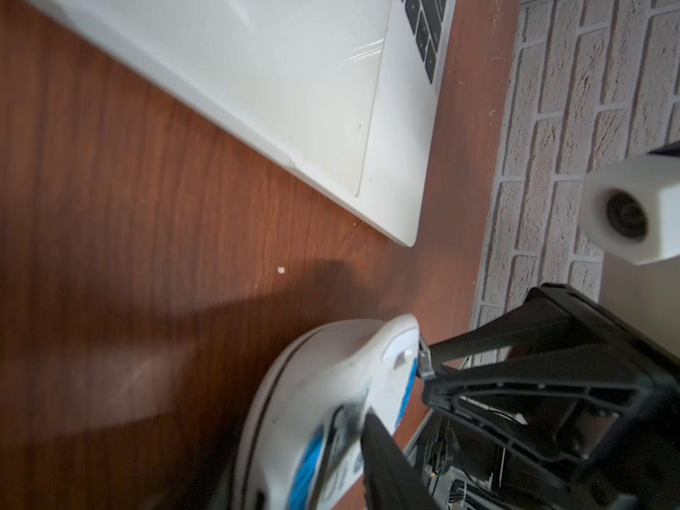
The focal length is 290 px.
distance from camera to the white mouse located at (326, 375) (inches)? roughly 3.4 inches
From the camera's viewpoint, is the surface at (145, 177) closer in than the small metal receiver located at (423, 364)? yes
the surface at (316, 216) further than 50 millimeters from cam yes
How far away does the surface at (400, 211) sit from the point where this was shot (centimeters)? roughly 16.8 centimeters
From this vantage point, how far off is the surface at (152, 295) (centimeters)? roughly 6.2 centimeters
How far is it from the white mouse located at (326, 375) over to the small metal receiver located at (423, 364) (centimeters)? roughly 8.1 centimeters
